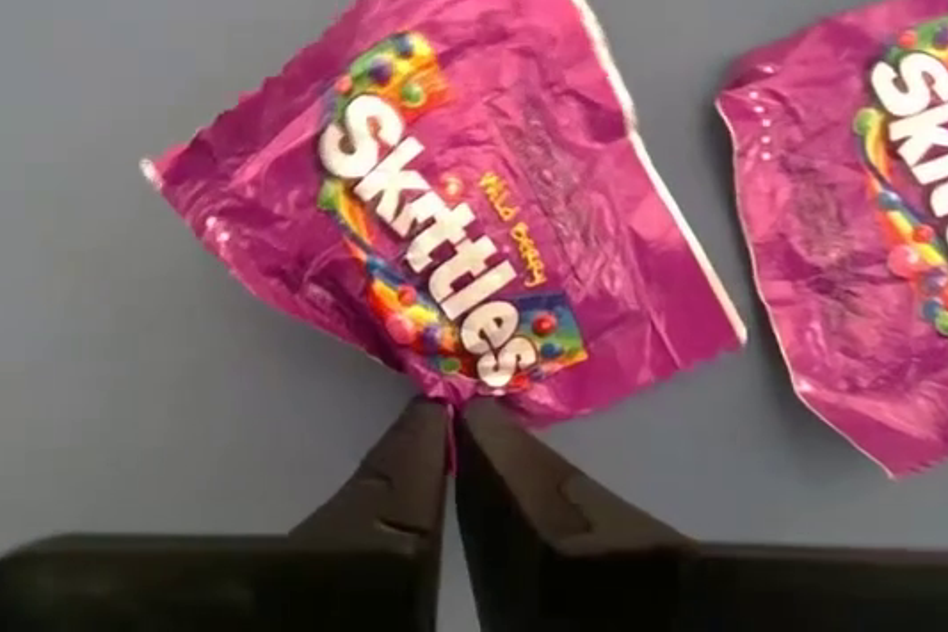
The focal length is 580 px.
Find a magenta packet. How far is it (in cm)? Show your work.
Position in the image: (420, 193)
Endpoints: (335, 25), (521, 410)
Size in the image = sqrt((521 - 335)^2 + (410 - 25)^2) = 428 px
Actual size ≈ 6.6 cm
Depth = focal length * actual size / size in the image = 580 * 6.6 / 428 = 8.9 cm
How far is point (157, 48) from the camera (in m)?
0.091
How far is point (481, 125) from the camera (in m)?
0.085
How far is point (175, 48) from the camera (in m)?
0.091
